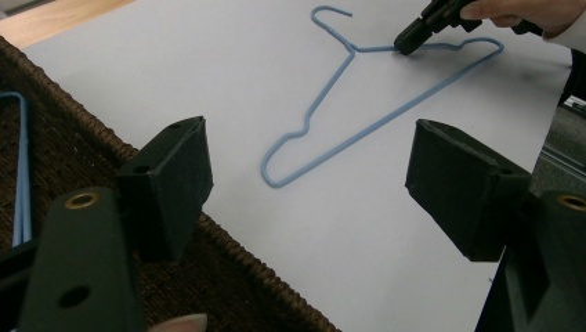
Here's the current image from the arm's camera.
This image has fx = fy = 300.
Tell me the distance from the viewpoint to point [528, 103].
(a) 0.356 m
(b) 0.177 m
(c) 0.713 m
(d) 1.431 m
(a) 0.356 m
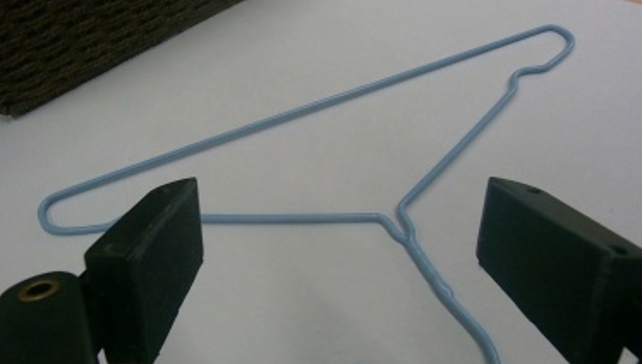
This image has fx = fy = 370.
Tell me the distance from the viewpoint to point [81, 232].
(a) 0.151 m
(b) 0.216 m
(b) 0.216 m
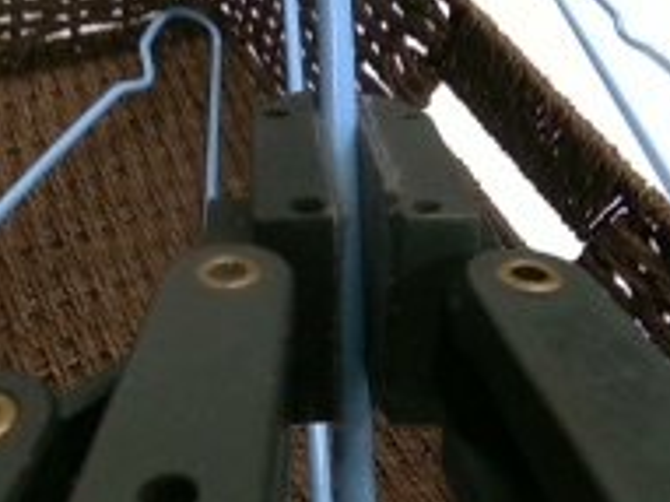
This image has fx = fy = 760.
Tell me the distance from the viewpoint to point [429, 184].
(a) 0.751 m
(b) 0.186 m
(c) 0.374 m
(d) 0.092 m
(d) 0.092 m
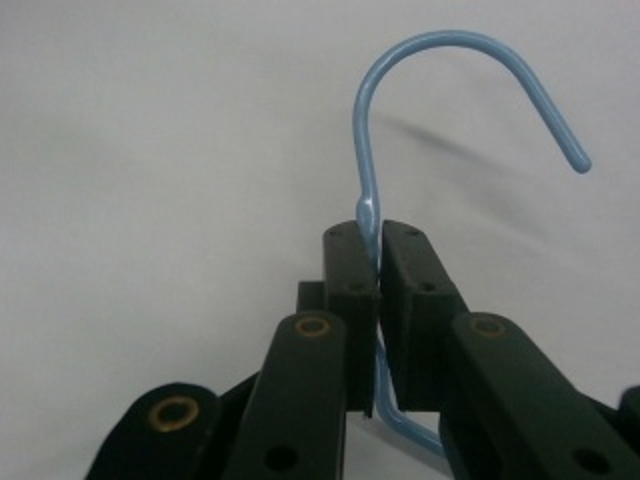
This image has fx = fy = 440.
Tell me the distance from the viewpoint to point [59, 19].
(a) 0.124 m
(b) 0.083 m
(c) 0.184 m
(c) 0.184 m
